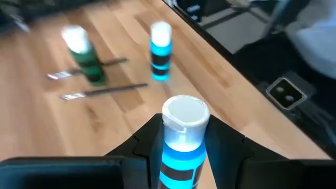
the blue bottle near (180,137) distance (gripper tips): 1.7 cm
